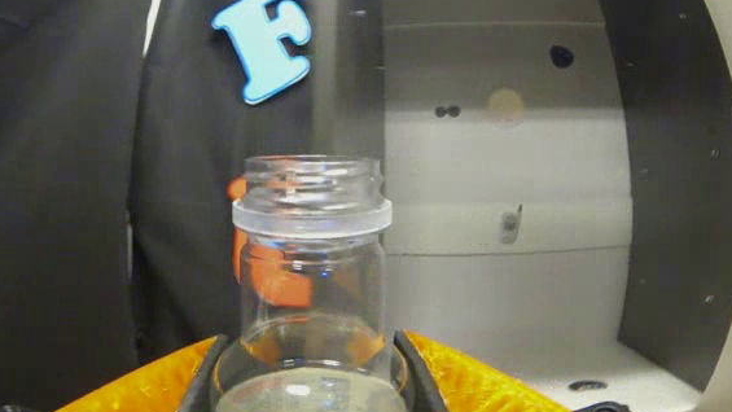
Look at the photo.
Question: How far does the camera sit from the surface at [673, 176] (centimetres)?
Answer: About 37.3 centimetres.

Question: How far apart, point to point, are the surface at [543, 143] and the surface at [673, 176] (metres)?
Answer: Roughly 0.194 metres in a straight line.

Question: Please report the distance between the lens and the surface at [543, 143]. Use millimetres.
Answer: Depth: 522 millimetres.

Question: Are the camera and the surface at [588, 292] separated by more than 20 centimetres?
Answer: Yes.

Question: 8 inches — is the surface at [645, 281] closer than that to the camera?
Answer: No.

